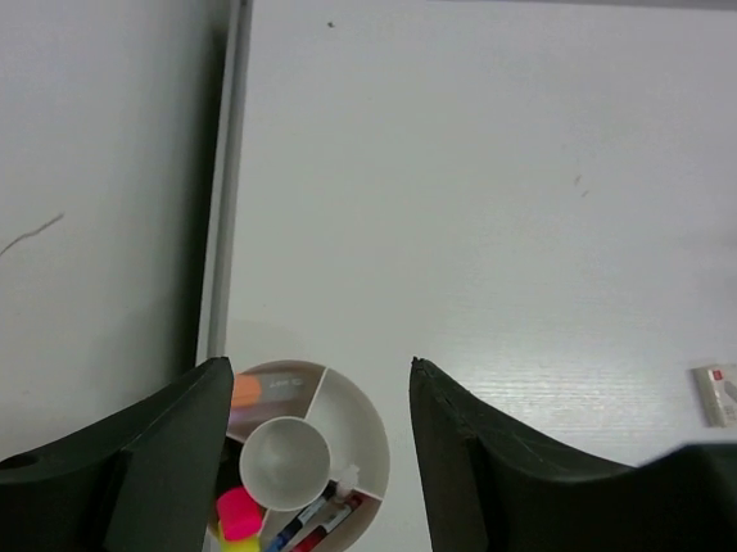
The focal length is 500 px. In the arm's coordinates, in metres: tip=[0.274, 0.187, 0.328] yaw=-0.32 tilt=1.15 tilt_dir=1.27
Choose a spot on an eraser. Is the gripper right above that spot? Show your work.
Eraser: pixel (238, 510)
Where the gripper would land: (339, 423)
Gap right in the image ≈ -0.066 m
Gap up in the image ≈ -0.060 m
Image right, in the arm's axes = (cos(yaw), sin(yaw)) = (cos(-0.32), sin(-0.32)) = (0.949, -0.315)
Image up, in the arm's axes = (-sin(yaw), cos(yaw)) = (0.315, 0.949)
Move = gap right × image right + gap up × image up = -0.066 × (0.949, -0.315) + (-0.060) × (0.315, 0.949) = (-0.082, -0.036) m
New position = tip + move = (0.274, 0.187) + (-0.082, -0.036) = (0.192, 0.151) m
Length of the move = √((-0.082)² + (-0.036)²) = 0.090 m
Lined up (within 0.02 m)? 0.090 ≥ 0.02, so no
